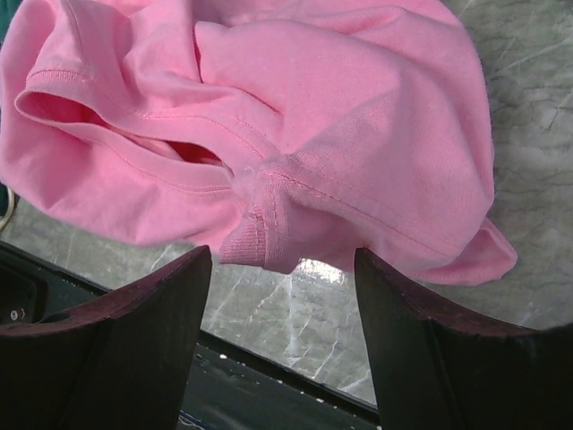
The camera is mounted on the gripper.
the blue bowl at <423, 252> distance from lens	not in this picture
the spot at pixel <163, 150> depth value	21.8 cm
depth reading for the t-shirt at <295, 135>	15.5 cm
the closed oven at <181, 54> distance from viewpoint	no closed oven in this image
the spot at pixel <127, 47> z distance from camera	23.6 cm
